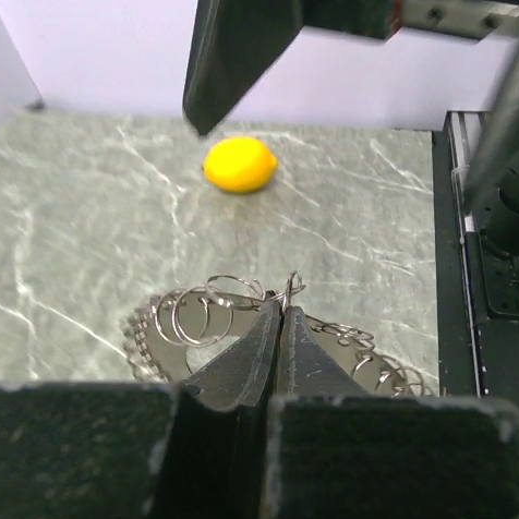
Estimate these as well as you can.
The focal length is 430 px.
### Grasp planning: width of the lemon?
82 mm

